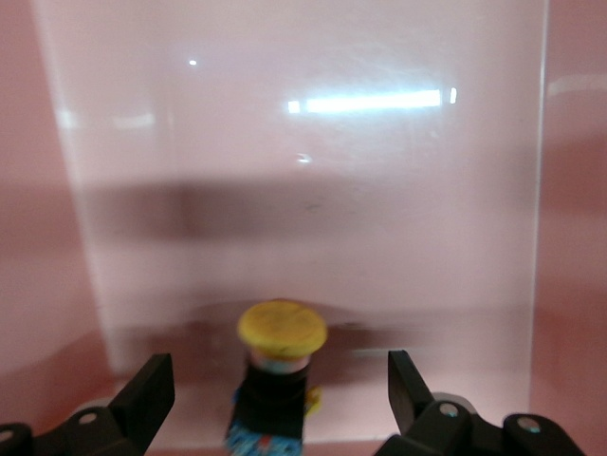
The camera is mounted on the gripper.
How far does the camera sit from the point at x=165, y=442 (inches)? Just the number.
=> 8.0
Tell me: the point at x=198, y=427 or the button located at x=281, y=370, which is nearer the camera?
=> button located at x=281, y=370
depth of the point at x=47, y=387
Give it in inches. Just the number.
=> 6.2
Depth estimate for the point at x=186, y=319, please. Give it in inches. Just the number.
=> 7.3
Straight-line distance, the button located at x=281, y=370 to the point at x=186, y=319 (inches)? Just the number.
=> 2.3
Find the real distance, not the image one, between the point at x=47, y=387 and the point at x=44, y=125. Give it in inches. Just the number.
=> 4.5
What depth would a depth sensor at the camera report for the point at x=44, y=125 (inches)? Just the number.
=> 6.3
